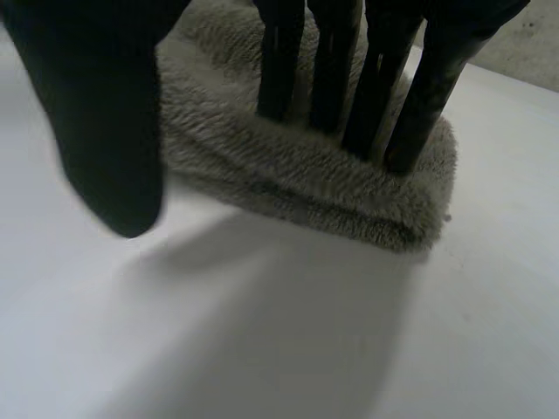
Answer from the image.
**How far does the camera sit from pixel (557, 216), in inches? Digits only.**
8.5

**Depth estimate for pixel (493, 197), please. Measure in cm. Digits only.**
22.0

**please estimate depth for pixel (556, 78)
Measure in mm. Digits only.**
545

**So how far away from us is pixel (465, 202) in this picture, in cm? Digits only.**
20.9

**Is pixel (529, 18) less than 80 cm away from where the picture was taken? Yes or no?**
Yes.

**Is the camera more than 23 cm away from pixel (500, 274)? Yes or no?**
No.

